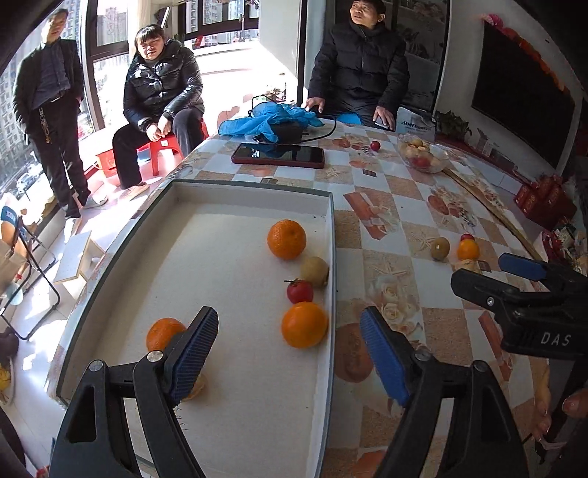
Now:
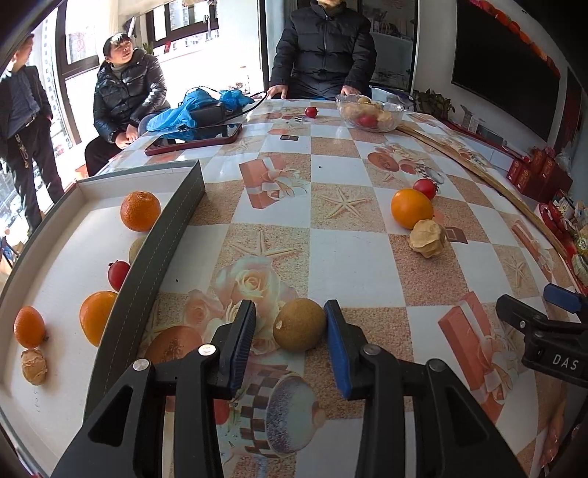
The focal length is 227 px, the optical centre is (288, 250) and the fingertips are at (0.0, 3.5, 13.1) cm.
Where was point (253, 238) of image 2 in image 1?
[382, 262]
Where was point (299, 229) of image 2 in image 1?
[405, 257]
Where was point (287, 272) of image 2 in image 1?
[406, 285]
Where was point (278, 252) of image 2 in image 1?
[399, 272]
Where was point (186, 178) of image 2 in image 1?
[331, 210]
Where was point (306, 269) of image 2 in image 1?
[415, 284]
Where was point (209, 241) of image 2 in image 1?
[352, 262]
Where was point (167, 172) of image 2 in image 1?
[298, 195]
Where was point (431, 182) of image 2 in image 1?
[469, 225]
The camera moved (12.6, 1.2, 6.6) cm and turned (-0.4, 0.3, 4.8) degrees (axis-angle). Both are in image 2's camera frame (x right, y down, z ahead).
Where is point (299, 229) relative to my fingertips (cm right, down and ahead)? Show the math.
Match in image 1: (405, 257)
Lens distortion: too large to triangulate
Depth ≈ 17.1 cm
Right of the camera = (x - centre x) × depth / focal length = (299 - 288) × 17.1 / 227 = 0.8 cm
Down from the camera = (y - centre y) × depth / focal length = (229 - 250) × 17.1 / 227 = -1.6 cm
From the fingertips = (right, down, depth) - fingertips = (0.8, -1.6, 17.1) - (0.0, 3.5, 13.1) = (0.8, -5.1, 4.0) cm
Between the fingers? no
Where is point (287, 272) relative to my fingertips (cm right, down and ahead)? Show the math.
Match in image 1: (406, 285)
Lens distortion: too large to triangulate
Depth ≈ 14.5 cm
Right of the camera = (x - centre x) × depth / focal length = (287 - 288) × 14.5 / 227 = -0.1 cm
Down from the camera = (y - centre y) × depth / focal length = (272 - 250) × 14.5 / 227 = 1.4 cm
From the fingertips = (right, down, depth) - fingertips = (-0.1, 1.4, 14.5) - (0.0, 3.5, 13.1) = (-0.1, -2.1, 1.4) cm
Between the fingers? no
